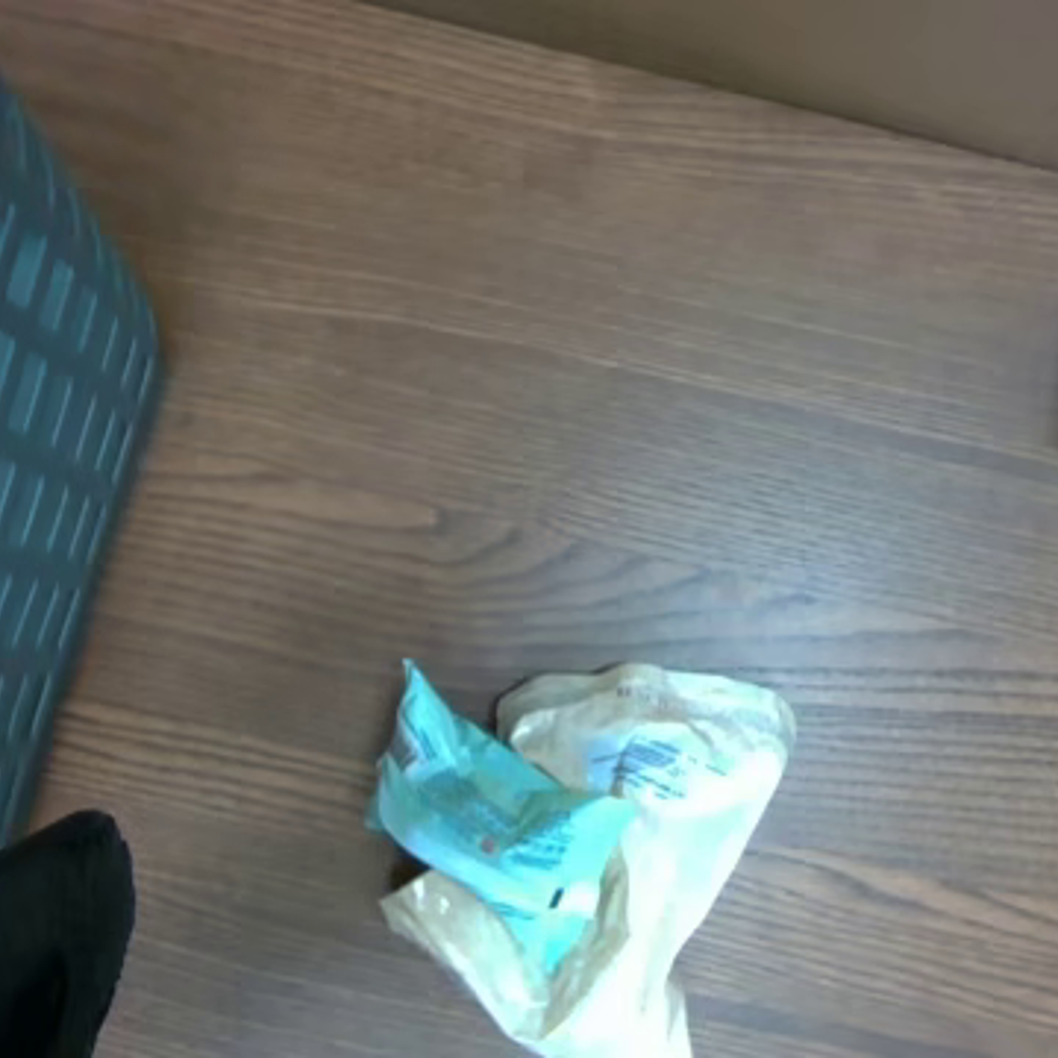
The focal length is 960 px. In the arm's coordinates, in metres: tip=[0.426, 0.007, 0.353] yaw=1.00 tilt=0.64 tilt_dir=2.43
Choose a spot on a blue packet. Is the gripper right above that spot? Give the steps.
Blue packet: pixel (521, 836)
Going straight down, the gripper lands at: (540, 739)
Gap right in the picture ≈ -0.007 m
Gap up in the picture ≈ -0.035 m
Picture right, in the arm's axes = (cos(yaw), sin(yaw)) = (cos(1.00), sin(1.00)) = (0.540, 0.841)
Picture up, in the arm's axes = (-sin(yaw), cos(yaw)) = (-0.841, 0.540)
Move = gap right * picture right + gap up * picture up = -0.007 * (0.540, 0.841) + (-0.035) * (-0.841, 0.540) = (0.026, -0.025) m
New position = tip + move = (0.426, 0.007) + (0.026, -0.025) = (0.452, -0.018) m
Distance to move = sqrt(0.026^2 + (-0.025)^2) = 0.036 m
Lined up (within 0.02 m)? 0.036 >= 0.02, so no
